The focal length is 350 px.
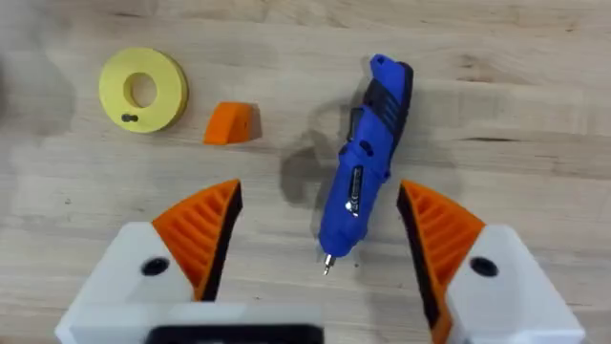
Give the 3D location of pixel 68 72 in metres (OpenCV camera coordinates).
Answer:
(-0.267, -0.105, 0.385)

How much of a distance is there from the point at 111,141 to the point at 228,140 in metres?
0.177

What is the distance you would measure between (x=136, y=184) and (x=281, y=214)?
0.167 metres

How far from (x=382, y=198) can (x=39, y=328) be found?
44.1cm

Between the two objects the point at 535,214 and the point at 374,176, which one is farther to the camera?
the point at 535,214

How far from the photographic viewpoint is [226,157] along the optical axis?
1.271 ft

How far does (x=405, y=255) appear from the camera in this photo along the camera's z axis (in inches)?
15.33

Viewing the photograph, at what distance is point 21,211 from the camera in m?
0.407

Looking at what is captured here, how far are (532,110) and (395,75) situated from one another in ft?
0.513

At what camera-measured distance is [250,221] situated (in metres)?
0.395

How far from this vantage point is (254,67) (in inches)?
14.73

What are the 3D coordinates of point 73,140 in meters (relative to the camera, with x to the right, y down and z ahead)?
(-0.266, -0.029, 0.394)

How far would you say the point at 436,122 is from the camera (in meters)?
0.371

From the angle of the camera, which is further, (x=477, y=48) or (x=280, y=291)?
(x=280, y=291)

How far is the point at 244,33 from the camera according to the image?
0.370 meters

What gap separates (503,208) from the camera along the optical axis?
0.378 meters

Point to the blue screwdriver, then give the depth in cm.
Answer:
[368, 172], 33.9 cm

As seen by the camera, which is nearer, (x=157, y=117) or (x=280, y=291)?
(x=157, y=117)
